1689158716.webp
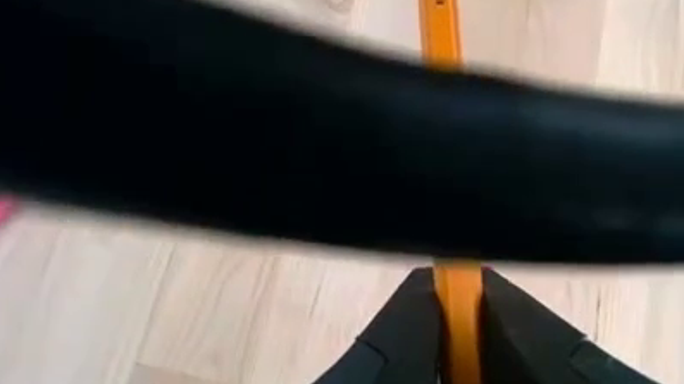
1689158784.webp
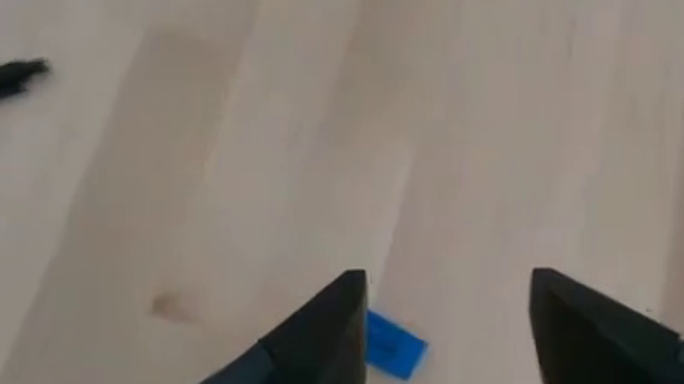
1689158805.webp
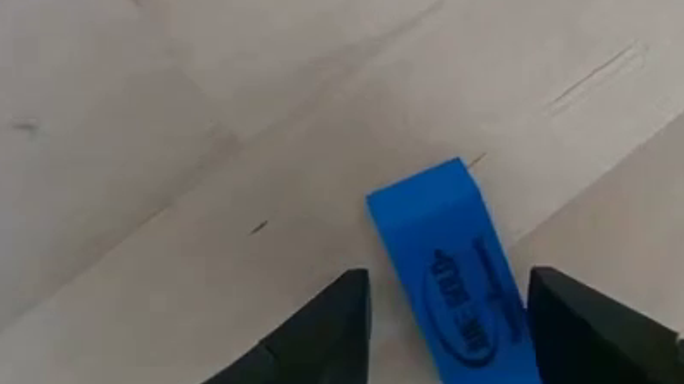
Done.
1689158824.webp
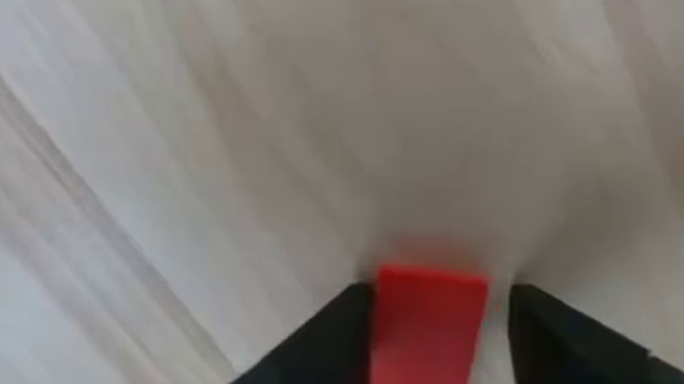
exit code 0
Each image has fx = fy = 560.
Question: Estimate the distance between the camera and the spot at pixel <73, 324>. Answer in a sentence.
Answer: The z-distance from the camera to the spot at pixel <73, 324> is 11.9 cm.

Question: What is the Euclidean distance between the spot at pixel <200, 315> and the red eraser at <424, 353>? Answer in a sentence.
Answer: The 3D distance between the spot at pixel <200, 315> and the red eraser at <424, 353> comes to 4.5 cm.

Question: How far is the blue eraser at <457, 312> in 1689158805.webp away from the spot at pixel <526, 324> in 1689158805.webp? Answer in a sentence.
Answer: The direct distance between the blue eraser at <457, 312> in 1689158805.webp and the spot at pixel <526, 324> in 1689158805.webp works out to 1.4 cm.

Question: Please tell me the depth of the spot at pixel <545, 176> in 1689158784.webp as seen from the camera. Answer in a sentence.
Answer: The spot at pixel <545, 176> in 1689158784.webp has a depth from the camera of 27.7 cm.

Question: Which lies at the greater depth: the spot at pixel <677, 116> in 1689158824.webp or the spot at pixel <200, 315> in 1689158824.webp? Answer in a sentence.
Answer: Of the spot at pixel <677, 116> in 1689158824.webp and the spot at pixel <200, 315> in 1689158824.webp, the one farther from the camera is the spot at pixel <200, 315> in 1689158824.webp.

